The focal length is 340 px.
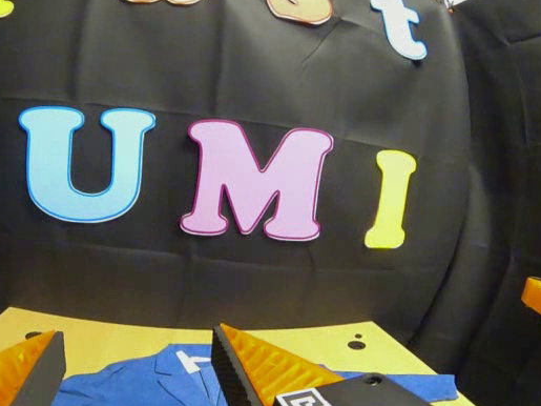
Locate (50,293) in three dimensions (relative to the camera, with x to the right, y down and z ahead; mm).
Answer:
(-581, 304, 751)

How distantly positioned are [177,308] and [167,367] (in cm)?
22.2

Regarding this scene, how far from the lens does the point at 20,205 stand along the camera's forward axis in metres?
0.668

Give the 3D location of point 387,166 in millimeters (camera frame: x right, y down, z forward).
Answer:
(345, -108, 926)

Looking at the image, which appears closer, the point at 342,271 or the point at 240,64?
the point at 240,64

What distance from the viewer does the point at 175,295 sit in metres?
0.847

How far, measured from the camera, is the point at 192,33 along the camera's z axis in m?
0.734

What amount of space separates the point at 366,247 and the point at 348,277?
10.7 centimetres

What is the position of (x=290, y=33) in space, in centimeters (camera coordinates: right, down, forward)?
(9.4, -49.1, 79.1)

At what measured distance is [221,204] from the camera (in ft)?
2.696

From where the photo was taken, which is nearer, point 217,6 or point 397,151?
point 217,6

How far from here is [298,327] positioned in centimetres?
97.7

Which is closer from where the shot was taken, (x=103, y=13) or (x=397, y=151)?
(x=103, y=13)

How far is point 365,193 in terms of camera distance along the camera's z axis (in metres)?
0.919

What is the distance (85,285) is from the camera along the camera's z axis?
77.1 cm

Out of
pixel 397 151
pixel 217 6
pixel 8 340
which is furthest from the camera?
pixel 397 151

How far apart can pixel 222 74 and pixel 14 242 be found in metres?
0.744

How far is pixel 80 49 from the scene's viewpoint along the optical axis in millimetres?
636

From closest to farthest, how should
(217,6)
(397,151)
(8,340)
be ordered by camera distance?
(8,340)
(217,6)
(397,151)

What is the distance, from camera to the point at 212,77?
2.501 ft

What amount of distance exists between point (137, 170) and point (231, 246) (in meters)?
0.323

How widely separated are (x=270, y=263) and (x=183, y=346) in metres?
0.333

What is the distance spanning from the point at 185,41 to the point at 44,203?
1.941 ft
